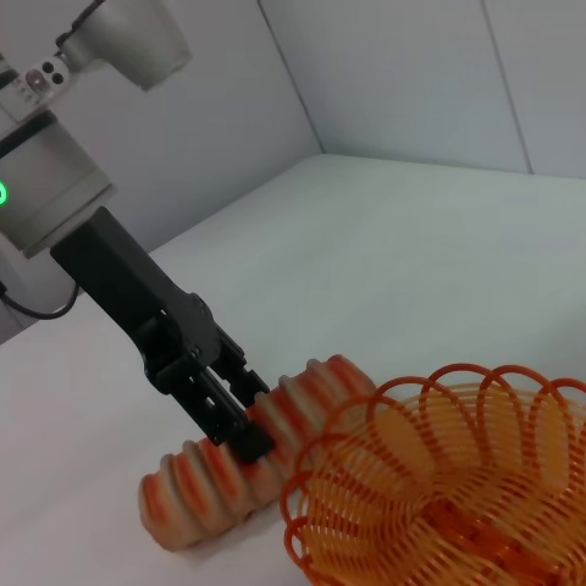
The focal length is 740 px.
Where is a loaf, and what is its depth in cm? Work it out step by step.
Pixel: (193, 493)
Endpoints: (145, 529), (369, 380)
Size in the image = sqrt((369 - 145)^2 + (529 - 380)^2) = 269 px
Real size: about 15.4 cm
Distance = focal length * real size / size in the image = 740 * 15.4 / 269 = 42.4 cm
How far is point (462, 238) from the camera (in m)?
0.66
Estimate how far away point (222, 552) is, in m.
0.43
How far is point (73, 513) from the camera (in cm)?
52.8
